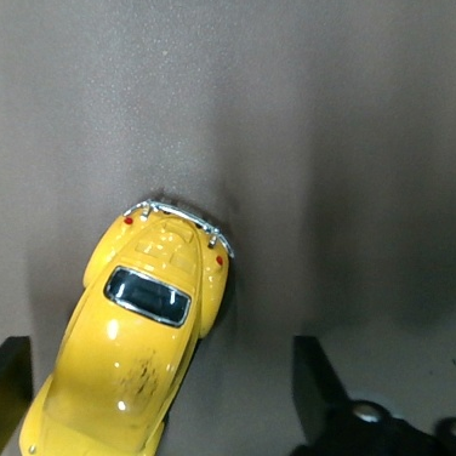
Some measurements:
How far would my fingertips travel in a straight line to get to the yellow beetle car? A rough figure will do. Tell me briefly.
The Euclidean distance from the gripper fingertips to the yellow beetle car is 41 millimetres.
